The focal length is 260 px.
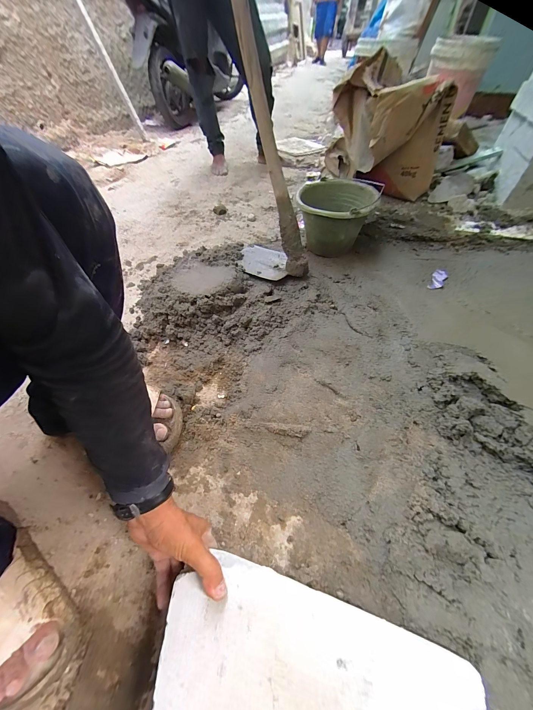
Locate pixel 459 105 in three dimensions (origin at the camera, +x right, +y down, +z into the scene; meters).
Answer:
(1.290, -1.667, 1.744)

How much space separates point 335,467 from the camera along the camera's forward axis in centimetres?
47.5

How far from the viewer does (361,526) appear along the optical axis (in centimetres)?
41.1

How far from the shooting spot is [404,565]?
37.4cm

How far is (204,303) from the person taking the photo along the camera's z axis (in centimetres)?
67.1

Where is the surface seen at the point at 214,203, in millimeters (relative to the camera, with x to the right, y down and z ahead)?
(-236, -685, 1178)

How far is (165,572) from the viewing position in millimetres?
365

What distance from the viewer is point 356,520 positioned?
16.42 inches

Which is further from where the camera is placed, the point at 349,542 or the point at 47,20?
the point at 47,20

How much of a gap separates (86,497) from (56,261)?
1.462ft

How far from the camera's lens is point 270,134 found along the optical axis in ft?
2.067

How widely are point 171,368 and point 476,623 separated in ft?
2.190

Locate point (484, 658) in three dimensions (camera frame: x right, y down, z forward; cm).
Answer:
(26.6, 37.1, 31.9)

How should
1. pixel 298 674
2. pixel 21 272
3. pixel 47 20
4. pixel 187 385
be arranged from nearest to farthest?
pixel 21 272
pixel 298 674
pixel 187 385
pixel 47 20

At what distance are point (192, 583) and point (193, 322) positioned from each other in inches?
20.63

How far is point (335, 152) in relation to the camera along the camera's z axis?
105.3 centimetres

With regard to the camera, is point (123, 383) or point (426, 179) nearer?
point (123, 383)

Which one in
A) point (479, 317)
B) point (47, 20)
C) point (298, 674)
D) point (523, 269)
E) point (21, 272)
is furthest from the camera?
point (47, 20)

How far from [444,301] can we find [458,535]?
0.566 meters

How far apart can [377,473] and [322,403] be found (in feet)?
0.535

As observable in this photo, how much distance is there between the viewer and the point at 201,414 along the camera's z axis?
557mm

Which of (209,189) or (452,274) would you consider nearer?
(452,274)

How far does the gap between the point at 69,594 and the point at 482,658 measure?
0.561 meters
